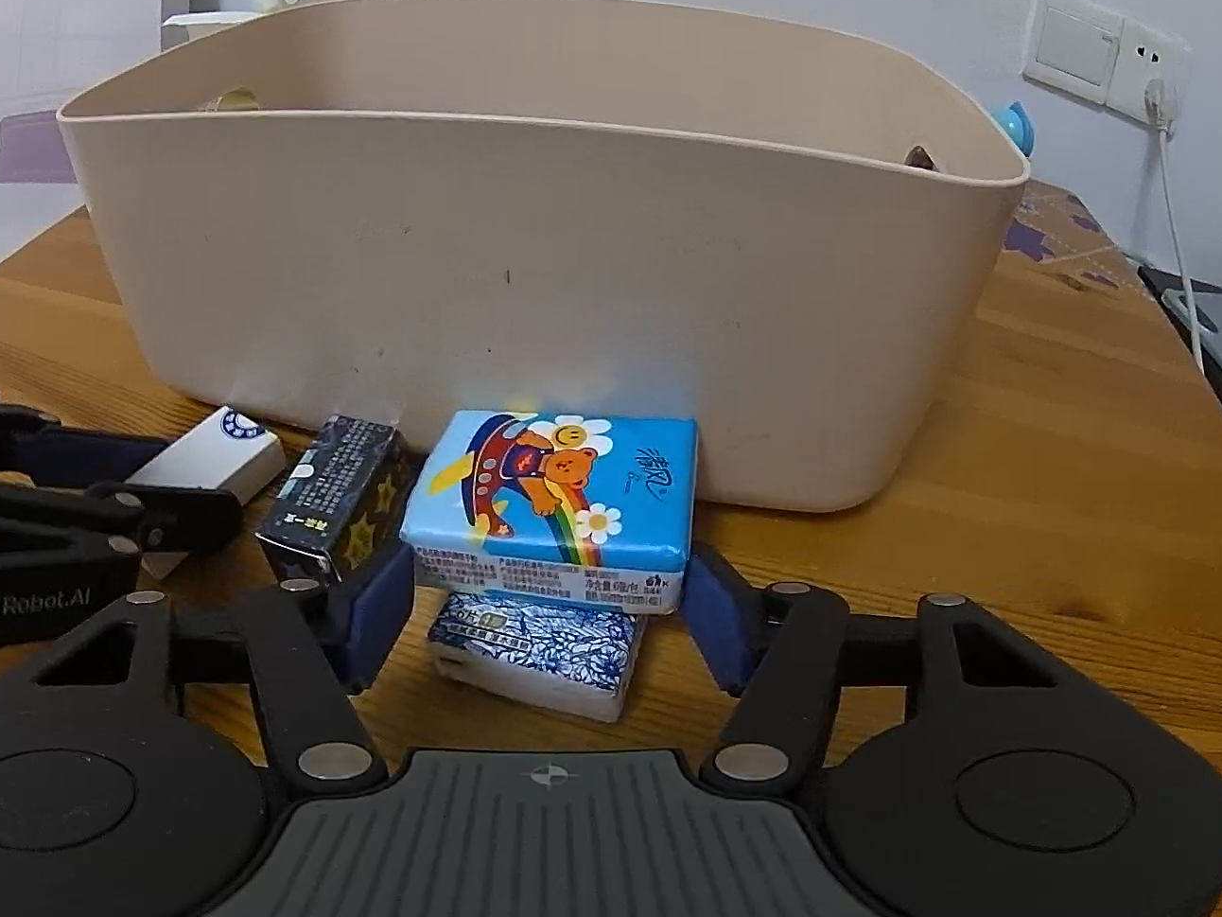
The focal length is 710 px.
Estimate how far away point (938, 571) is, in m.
0.19
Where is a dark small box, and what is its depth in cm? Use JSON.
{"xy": [340, 503], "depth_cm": 18.5}
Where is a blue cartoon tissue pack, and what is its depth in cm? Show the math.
Location: (565, 507)
Endpoints: (412, 495), (691, 519)
Span in pixels = √((691 − 412)² + (519 − 495)²) = 280 px
Real span ≈ 6.4 cm
Distance = focal length × real span ÷ span in pixels = 710 × 6.4 ÷ 280 = 16.2 cm
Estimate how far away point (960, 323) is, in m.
0.16
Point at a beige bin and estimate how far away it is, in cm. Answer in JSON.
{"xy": [465, 200], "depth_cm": 15.1}
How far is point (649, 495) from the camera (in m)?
0.16
